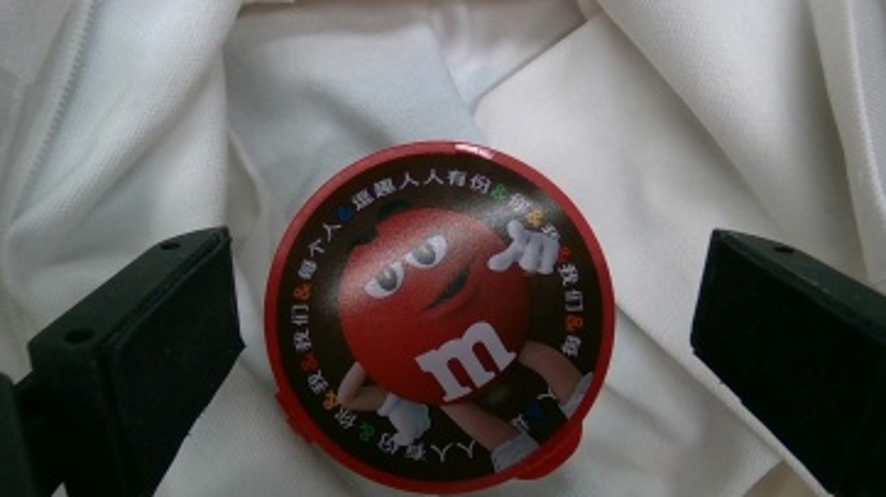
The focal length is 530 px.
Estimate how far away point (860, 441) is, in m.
0.067
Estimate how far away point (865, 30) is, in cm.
13.9
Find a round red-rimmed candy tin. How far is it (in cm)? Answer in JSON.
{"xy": [441, 307], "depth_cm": 9.5}
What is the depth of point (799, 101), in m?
0.152
